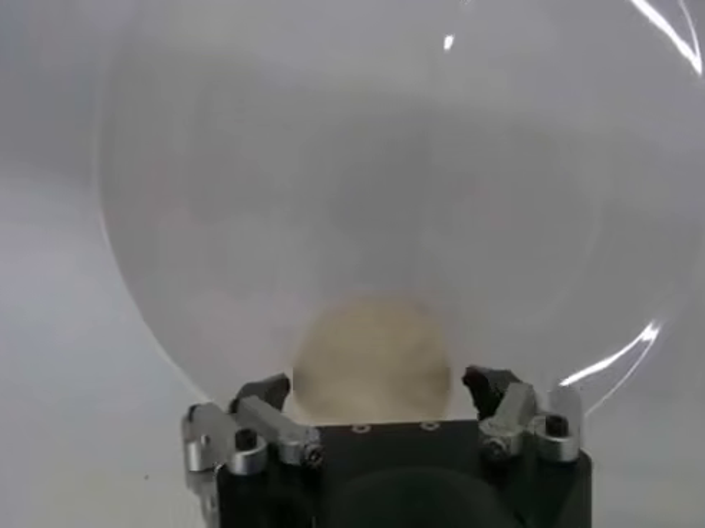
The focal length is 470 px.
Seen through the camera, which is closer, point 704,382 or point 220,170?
point 220,170

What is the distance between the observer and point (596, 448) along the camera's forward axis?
275mm

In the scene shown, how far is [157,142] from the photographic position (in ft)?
0.777

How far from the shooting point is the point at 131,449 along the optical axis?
249 millimetres

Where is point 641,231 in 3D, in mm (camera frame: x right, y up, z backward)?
(165, 18, -268)

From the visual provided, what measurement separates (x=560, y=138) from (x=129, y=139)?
0.226 meters

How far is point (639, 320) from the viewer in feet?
0.886

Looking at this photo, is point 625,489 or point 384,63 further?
point 625,489

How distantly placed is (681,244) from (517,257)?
0.328ft

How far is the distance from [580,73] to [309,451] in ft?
0.784

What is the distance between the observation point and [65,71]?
0.233 meters

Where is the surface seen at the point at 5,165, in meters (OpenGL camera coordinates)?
(-0.171, 0.048, -0.232)

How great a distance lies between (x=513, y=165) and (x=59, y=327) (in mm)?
253

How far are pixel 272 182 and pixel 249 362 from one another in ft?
0.311

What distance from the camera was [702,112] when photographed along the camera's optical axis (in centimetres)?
26.2

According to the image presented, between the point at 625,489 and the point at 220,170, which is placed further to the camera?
the point at 625,489

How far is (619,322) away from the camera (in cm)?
26.8

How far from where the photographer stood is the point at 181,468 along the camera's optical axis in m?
0.252

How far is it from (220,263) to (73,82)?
0.372 feet

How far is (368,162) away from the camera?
0.825 feet

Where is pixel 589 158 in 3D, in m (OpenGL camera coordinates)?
(0.131, 0.058, -0.261)
